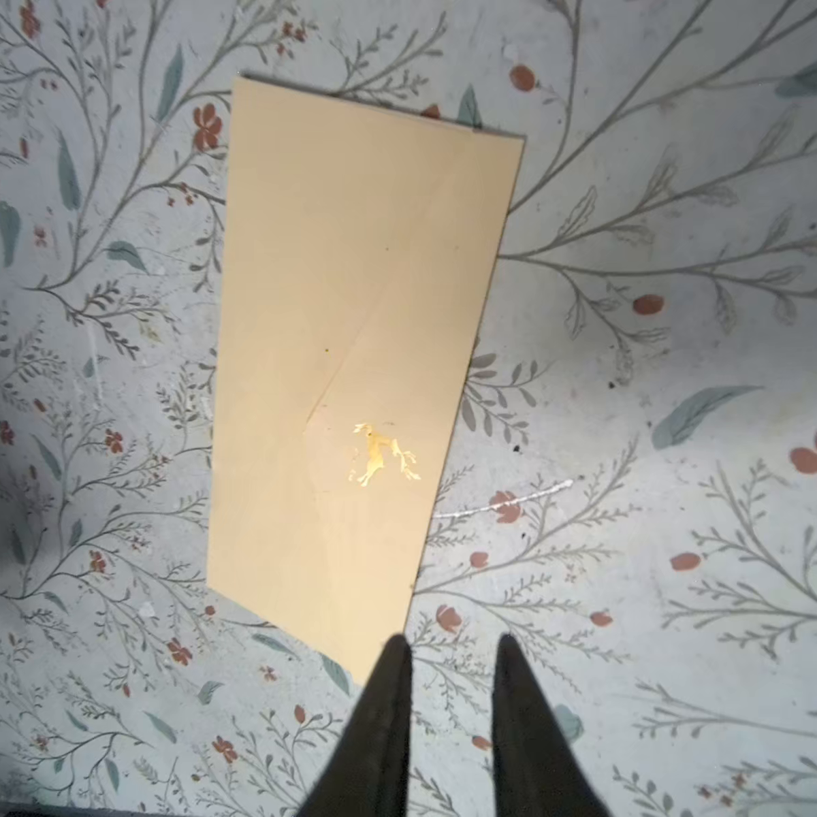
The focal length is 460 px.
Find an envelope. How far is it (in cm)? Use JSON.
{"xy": [368, 197], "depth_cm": 15.7}
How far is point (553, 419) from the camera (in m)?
0.15
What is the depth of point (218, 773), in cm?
28.7
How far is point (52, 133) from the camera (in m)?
0.21
